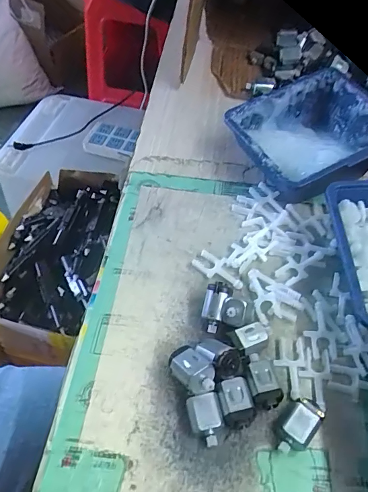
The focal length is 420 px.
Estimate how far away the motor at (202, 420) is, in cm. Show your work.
Edge pixels: (200, 394), (212, 447)
Physical size ≈ 3.1 cm
Size in pixels = √((212 - 200)² + (447 - 394)²) = 54 px
Depth = focal length × physical size / size in pixels = 420 × 3.1 / 54 = 24.1 cm
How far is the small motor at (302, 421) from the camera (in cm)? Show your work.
Edge pixels: (311, 402), (279, 450)
Physical size ≈ 3.4 cm
Size in pixels = √((311 - 279)² + (450 - 402)²) = 58 px
Depth = focal length × physical size / size in pixels = 420 × 3.4 / 58 = 24.6 cm
